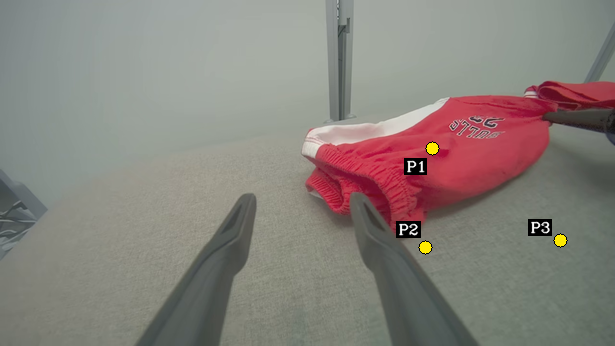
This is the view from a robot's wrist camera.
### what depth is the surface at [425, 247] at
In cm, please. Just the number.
18.2

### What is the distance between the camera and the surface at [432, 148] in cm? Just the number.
20.3

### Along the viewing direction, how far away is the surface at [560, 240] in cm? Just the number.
17.5

